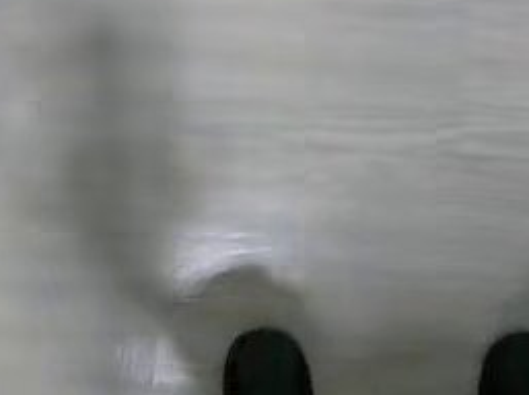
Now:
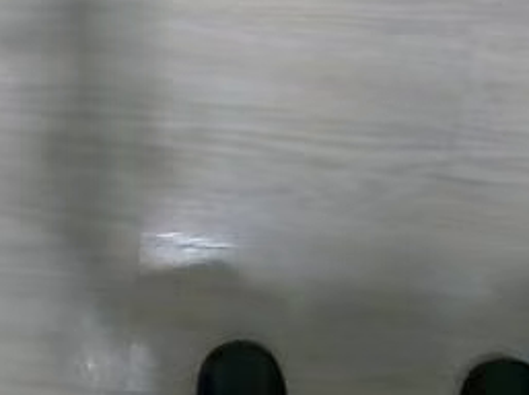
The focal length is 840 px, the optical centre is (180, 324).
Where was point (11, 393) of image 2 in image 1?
[41, 391]
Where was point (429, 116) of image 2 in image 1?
[434, 97]
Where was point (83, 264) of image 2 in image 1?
[104, 261]
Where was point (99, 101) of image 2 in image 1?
[112, 103]
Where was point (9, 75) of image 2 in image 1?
[24, 83]
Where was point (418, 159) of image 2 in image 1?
[427, 140]
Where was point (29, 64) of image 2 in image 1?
[43, 72]
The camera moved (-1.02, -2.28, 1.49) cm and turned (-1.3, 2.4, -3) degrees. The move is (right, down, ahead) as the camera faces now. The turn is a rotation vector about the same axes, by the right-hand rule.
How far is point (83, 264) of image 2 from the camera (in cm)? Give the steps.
In image 1: (104, 261)
Lens distortion: small
Without the rotation = (104, 261) rotated by (1.3, -2.4, 3) degrees = (72, 237)
Shift in y = 237 − 264 = -27 px
Pixels from centre = 237 − 324 = -87 px
Depth = (focal length × move down − pixels from centre × move ahead) ÷ shift = (840 × (-2.28) − (-87) × 1.49) ÷ (-27) = (-1915.2 − (-129.63)) ÷ (-27) = -1785.57 ÷ (-27) = 66.1 cm
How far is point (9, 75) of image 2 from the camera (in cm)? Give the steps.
In image 1: (24, 83)
Lens distortion: small
Without the rotation = (24, 83) rotated by (1.3, -2.4, 3) degrees = (0, 51)
Shift in y = 51 − 75 = -24 px
Pixels from centre = 51 − 324 = -273 px
Depth = (focal length × move down − pixels from centre × move ahead) ÷ shift = (840 × (-2.28) − (-273) × 1.49) ÷ (-24) = (-1915.2 − (-406.77)) ÷ (-24) = -1508.43 ÷ (-24) = 62.9 cm
